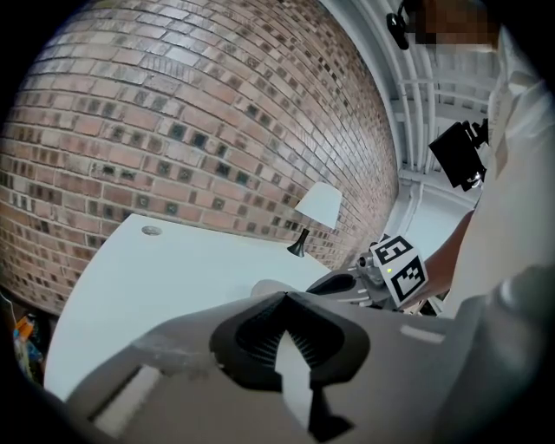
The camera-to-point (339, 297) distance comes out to 0.172 m.
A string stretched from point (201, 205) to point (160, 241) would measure 0.197 m.
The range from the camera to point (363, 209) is 1.253 m.
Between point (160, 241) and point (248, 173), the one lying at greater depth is point (248, 173).
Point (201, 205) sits 0.426 m from the camera.
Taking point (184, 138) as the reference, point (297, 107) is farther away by 0.157 m.
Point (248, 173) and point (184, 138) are 0.254 m apart.
